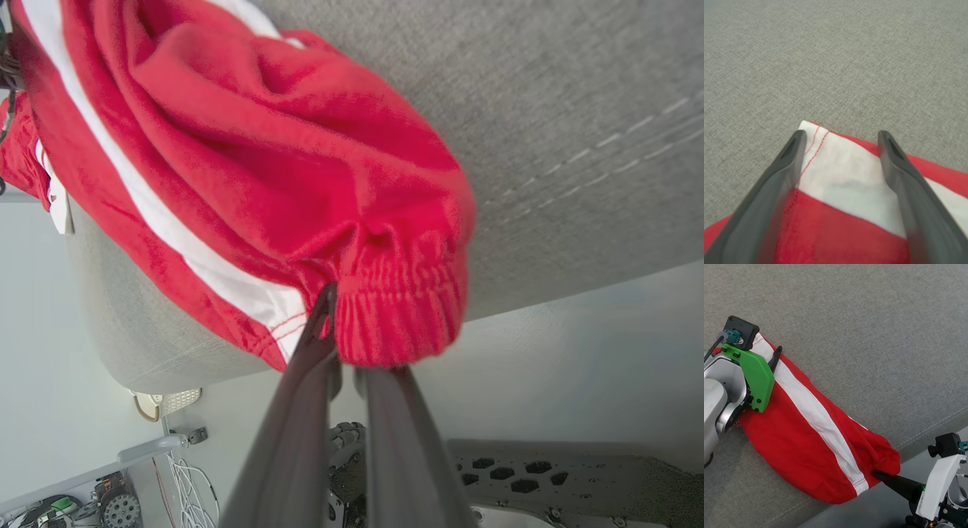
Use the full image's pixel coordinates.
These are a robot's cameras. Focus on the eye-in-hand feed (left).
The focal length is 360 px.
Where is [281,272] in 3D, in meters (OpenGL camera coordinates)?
(-0.022, -0.003, -0.114)

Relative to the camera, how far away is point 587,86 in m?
0.070

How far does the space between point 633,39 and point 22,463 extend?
4.703 feet

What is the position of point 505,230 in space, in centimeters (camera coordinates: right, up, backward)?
(3.9, 0.9, -9.5)

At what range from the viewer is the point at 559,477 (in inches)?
11.56

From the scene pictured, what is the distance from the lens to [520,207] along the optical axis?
0.292 ft

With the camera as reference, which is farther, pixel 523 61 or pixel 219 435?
pixel 219 435

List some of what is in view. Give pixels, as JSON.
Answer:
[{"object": "gathered waistband", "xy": [393, 322]}]

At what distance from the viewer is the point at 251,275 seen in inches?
4.68

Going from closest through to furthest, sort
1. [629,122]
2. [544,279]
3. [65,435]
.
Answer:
[629,122] → [544,279] → [65,435]

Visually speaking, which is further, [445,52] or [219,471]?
[219,471]

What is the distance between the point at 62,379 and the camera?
101.3 centimetres

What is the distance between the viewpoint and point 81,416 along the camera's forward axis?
1.031 meters

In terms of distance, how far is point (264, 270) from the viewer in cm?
11.5

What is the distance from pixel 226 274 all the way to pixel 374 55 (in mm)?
82

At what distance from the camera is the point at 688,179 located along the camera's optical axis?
7.0cm

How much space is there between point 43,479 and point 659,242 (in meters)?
1.438

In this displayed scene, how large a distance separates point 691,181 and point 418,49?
0.062 m
